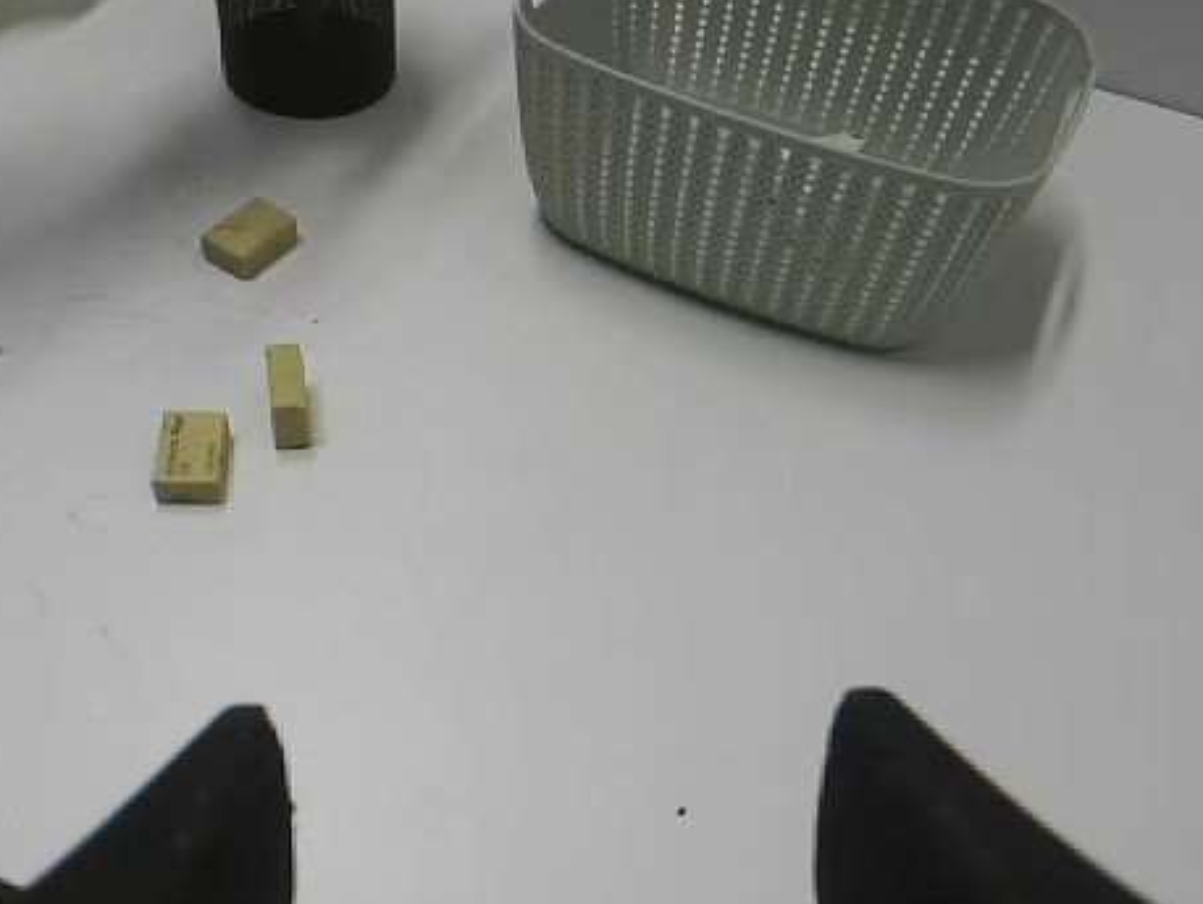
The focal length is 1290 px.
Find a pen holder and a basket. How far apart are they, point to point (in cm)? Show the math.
Pen holder: at (303, 24), depth ≈ 54.0 cm
Basket: at (807, 103), depth ≈ 57.9 cm
Difference across the image ≈ 21.8 cm
Depth difference = 57.9 - 54.0 = 3.9 cm
Distance = √(difference across the image² + depth difference²) = √(21.8² + 3.9²) = 22.1 cm
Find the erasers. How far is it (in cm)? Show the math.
Position in the image: (250, 237)
Edges: (216, 265), (288, 211)
Size in the image = √((288 - 216)² + (265 - 211)²) = 90 px
Real size ≈ 3.5 cm
Depth = focal length · real size / size in the image = 1290 · 3.5 / 90 = 50.2 cm
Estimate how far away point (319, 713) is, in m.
0.381
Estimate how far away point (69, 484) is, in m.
0.425
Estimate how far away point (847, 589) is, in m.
0.429
